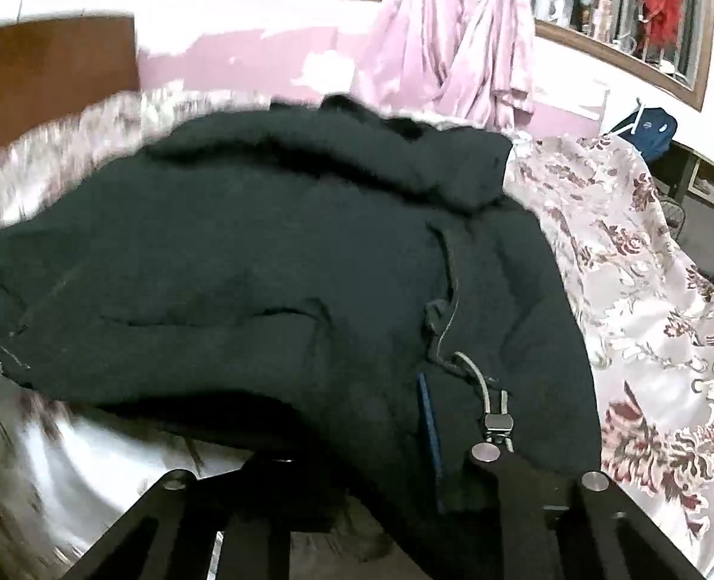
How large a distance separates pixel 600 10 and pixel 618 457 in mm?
1619

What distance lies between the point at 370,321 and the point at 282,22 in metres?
1.513

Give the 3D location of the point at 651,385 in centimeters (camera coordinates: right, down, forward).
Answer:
(27.0, 9.0, 25.2)

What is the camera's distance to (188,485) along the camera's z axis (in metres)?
0.069

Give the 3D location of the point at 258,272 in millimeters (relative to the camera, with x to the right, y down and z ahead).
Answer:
(-53, -9, 196)

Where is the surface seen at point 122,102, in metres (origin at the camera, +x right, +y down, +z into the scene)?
(-0.960, -0.747, 1.125)

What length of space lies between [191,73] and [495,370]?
69.14 inches

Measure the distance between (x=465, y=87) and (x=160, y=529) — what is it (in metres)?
1.411

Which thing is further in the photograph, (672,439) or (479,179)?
(479,179)

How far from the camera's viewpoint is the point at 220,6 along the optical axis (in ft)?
3.771

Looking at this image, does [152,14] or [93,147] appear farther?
[152,14]

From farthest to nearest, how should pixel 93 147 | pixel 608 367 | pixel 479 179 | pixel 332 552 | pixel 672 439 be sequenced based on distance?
1. pixel 93 147
2. pixel 479 179
3. pixel 608 367
4. pixel 672 439
5. pixel 332 552

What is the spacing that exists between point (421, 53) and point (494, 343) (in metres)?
1.297

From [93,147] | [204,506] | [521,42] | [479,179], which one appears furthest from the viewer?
[521,42]

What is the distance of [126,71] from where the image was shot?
3.960 feet

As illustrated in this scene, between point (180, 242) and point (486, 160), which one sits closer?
point (180, 242)

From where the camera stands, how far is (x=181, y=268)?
7.68 inches

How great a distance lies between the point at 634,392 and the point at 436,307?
0.223 meters

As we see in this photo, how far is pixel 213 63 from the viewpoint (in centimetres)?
130.5

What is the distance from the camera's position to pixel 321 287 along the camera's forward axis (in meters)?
0.190

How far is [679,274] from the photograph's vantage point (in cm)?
51.6

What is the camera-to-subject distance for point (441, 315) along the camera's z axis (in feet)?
0.616

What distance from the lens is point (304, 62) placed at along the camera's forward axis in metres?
1.264
